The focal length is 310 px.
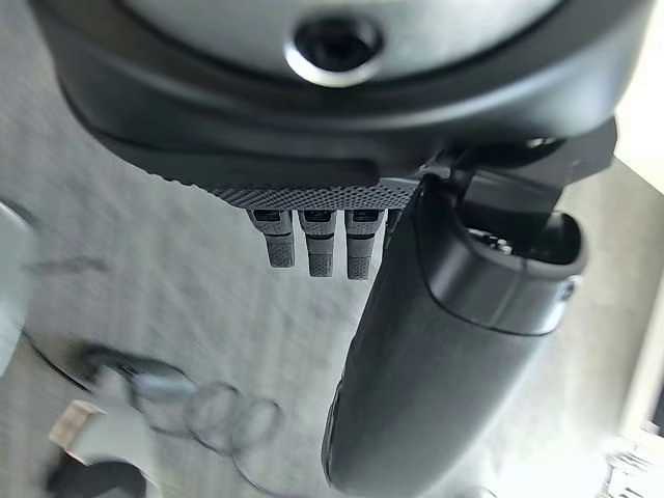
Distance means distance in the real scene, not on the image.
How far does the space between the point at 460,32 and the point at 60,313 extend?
2.221 ft

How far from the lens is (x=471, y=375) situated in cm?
6.9

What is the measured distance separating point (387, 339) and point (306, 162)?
0.044 meters

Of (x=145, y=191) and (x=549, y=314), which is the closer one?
(x=549, y=314)

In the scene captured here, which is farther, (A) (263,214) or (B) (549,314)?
(A) (263,214)

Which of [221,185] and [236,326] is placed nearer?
[221,185]

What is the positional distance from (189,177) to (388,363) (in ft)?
0.208

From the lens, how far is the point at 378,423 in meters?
0.082

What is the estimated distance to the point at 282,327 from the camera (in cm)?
72.5

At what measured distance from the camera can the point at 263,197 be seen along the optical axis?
94 millimetres

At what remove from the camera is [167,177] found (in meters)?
0.072

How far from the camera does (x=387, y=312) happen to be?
0.241ft

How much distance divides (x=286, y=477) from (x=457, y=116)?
38.30 inches

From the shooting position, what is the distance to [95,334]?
54.0 centimetres

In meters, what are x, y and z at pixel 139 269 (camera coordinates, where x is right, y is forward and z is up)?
(-0.366, 0.559, -0.014)

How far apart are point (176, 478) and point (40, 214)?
1.862 feet

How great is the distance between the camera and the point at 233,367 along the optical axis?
68.3 centimetres

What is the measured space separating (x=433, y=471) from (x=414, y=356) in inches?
1.57

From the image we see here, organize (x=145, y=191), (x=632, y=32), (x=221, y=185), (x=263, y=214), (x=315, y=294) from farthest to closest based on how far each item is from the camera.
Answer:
1. (x=315, y=294)
2. (x=145, y=191)
3. (x=263, y=214)
4. (x=221, y=185)
5. (x=632, y=32)

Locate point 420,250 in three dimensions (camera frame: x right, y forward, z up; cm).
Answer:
(1.6, 6.6, 0.2)

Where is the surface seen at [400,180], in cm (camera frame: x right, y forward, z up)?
(1.4, 7.9, 2.1)

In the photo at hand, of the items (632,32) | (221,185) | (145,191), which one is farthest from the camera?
(145,191)

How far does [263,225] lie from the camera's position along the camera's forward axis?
138 millimetres
